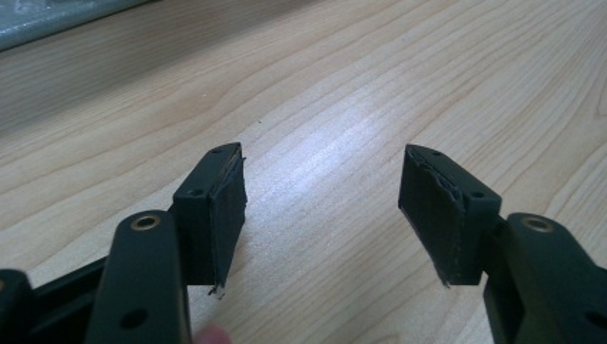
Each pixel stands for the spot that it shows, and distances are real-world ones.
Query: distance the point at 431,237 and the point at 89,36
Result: 17.6 centimetres
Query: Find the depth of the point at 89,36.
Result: 15.1 centimetres
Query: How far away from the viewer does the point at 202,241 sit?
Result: 7.6 centimetres
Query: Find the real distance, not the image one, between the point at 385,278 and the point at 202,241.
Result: 7.8 centimetres
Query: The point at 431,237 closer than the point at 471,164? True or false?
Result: true
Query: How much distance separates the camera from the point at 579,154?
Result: 16.7 centimetres
